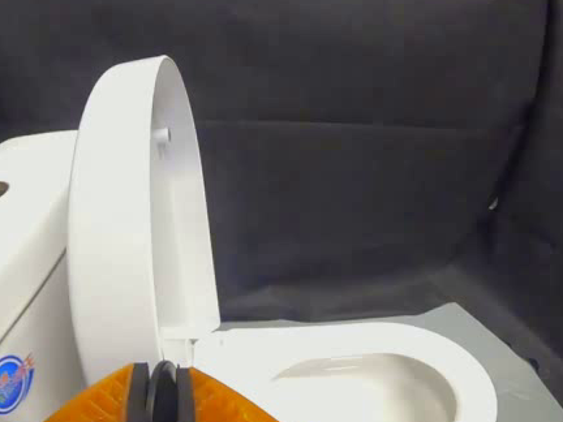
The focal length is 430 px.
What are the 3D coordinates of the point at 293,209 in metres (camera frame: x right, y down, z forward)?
(0.028, -0.005, 0.926)

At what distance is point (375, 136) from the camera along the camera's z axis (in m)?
0.877

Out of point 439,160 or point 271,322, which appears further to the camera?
point 271,322

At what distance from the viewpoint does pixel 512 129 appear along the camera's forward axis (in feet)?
3.162

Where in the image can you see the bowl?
(389, 396)

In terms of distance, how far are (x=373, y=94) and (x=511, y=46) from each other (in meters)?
0.417

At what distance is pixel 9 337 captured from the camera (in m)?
0.172

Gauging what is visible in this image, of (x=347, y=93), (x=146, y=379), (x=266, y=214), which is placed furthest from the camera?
(x=266, y=214)

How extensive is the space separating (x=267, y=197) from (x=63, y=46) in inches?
21.04

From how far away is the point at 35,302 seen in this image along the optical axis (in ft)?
0.659

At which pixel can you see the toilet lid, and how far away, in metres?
[138,220], 0.130 metres

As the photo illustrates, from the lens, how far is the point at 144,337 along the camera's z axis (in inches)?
5.09

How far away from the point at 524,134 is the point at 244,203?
769 mm

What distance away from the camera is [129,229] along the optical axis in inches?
5.09

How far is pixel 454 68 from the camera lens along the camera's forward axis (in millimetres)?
835

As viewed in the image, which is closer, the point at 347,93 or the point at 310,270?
the point at 347,93

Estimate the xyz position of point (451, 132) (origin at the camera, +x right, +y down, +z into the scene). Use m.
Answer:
(0.402, -0.197, 0.919)

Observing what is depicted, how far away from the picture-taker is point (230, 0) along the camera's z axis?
673 millimetres

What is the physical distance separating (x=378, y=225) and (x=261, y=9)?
0.608 metres
